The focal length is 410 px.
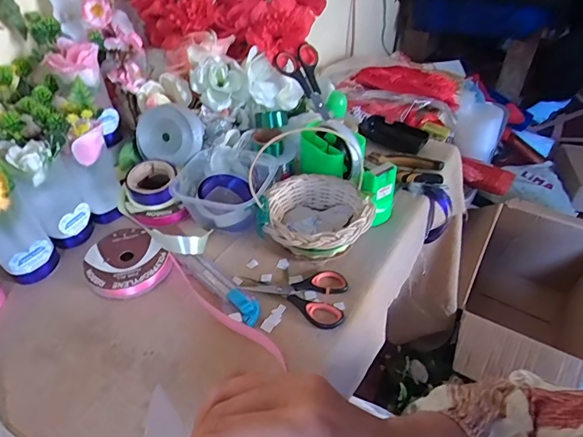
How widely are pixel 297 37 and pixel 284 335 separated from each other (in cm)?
40.3

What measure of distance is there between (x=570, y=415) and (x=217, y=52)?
54.3cm

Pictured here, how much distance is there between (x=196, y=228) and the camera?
0.55 m

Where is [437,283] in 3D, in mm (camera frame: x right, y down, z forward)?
(278, 123, 786)

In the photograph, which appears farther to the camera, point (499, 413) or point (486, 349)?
point (486, 349)

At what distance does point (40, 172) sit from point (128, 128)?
0.632ft

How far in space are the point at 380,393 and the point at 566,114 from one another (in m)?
1.55

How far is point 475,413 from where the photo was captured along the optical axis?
0.29m

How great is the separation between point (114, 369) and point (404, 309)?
1.835ft

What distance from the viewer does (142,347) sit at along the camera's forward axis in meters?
0.41

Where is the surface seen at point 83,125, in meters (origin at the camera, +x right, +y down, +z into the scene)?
(-0.240, -0.108, 0.479)

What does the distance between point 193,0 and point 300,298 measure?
42.6cm

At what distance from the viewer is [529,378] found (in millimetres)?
377

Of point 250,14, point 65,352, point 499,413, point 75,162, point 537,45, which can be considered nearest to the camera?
point 499,413

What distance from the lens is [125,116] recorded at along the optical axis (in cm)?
62.2

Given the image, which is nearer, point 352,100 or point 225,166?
point 225,166

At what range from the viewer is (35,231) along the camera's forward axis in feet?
1.58

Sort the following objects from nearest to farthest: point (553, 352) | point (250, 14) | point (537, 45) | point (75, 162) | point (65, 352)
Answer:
point (65, 352), point (75, 162), point (250, 14), point (553, 352), point (537, 45)

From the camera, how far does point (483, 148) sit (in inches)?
40.97

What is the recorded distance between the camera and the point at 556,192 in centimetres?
134.8

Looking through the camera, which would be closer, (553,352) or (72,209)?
(72,209)

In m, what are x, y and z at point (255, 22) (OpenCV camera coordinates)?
(-0.050, -0.272, 0.575)

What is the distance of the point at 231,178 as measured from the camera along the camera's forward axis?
0.57 metres
